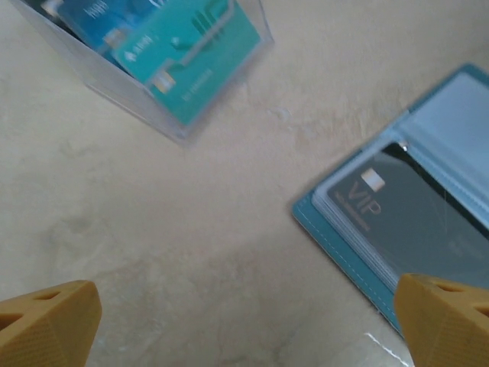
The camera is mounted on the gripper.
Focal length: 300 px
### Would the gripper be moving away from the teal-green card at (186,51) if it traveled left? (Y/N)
N

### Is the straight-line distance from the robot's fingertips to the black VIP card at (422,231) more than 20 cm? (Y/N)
N

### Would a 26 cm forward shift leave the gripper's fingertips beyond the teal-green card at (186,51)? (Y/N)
Y

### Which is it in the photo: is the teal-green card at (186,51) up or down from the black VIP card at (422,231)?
Up

